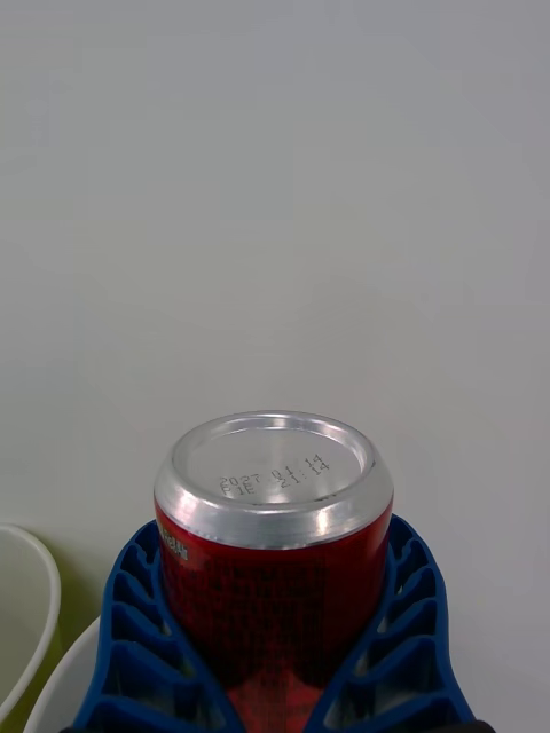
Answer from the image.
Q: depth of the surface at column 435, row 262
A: 0.219m
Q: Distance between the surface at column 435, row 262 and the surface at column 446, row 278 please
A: 0.010m
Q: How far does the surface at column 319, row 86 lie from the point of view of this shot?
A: 0.208m
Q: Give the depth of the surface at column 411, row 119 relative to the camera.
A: 0.205m
